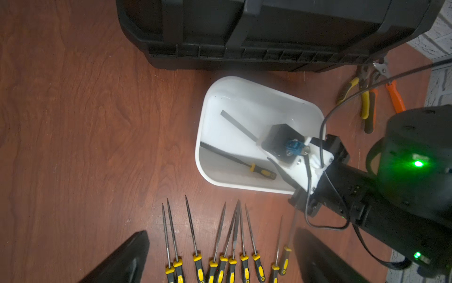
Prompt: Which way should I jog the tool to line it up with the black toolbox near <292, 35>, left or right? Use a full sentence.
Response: Aligning the TCP with the black toolbox near <292, 35> requires a shift to the right.

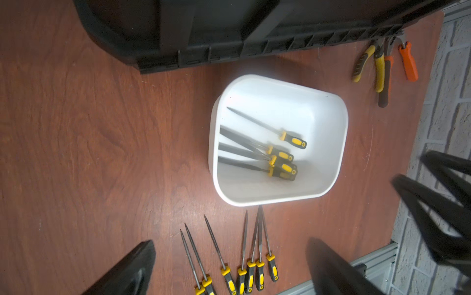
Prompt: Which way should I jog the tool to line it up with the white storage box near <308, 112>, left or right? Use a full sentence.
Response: Aligning the TCP with the white storage box near <308, 112> requires a shift to the right.

